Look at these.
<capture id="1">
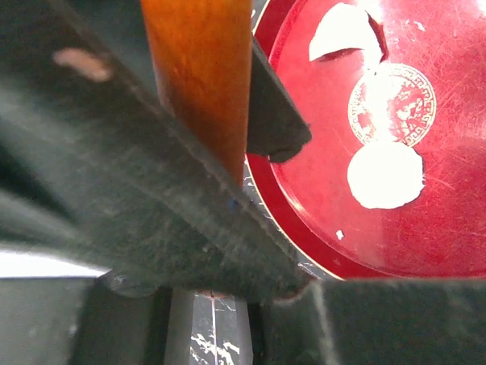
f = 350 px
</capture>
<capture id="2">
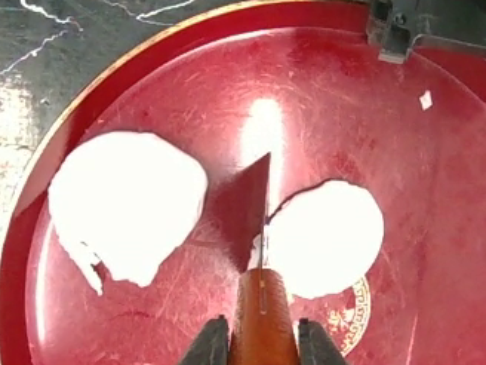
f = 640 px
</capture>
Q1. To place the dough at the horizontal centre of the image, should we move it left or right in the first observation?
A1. left

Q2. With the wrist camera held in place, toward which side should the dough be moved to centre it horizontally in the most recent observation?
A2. right

